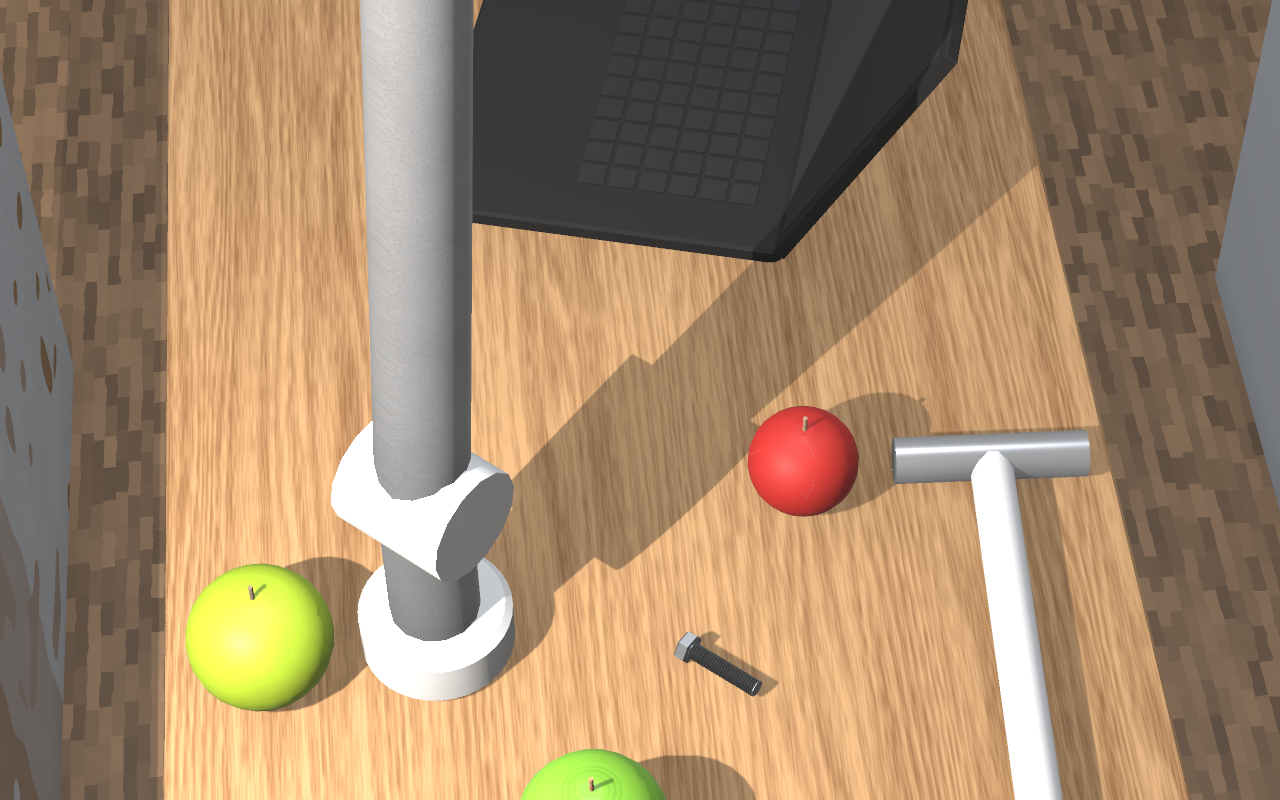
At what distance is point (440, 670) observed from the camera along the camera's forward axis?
163.3 centimetres

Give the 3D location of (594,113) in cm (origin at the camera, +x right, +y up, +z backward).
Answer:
(-2.9, 18.0, -191.7)

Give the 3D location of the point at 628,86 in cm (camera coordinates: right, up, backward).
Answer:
(-0.7, 19.8, -193.0)

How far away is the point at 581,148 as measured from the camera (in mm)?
1898

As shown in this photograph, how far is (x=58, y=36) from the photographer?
2.948 metres

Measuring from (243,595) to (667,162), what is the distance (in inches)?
17.14

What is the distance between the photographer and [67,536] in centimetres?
256.8

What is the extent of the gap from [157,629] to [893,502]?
3.131 feet

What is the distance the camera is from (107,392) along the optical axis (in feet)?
8.763

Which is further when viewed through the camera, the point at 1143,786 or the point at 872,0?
the point at 872,0

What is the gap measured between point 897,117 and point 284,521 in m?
0.418

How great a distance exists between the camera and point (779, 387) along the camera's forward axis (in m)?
1.793

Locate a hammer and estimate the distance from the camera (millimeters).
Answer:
(1006, 571), 1677 millimeters

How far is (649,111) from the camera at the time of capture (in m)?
1.916

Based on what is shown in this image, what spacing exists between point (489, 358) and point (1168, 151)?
3.928 feet

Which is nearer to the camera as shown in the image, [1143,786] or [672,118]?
[1143,786]

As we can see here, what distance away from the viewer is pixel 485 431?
1.775 meters

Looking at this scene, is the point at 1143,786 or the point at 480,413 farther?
the point at 480,413
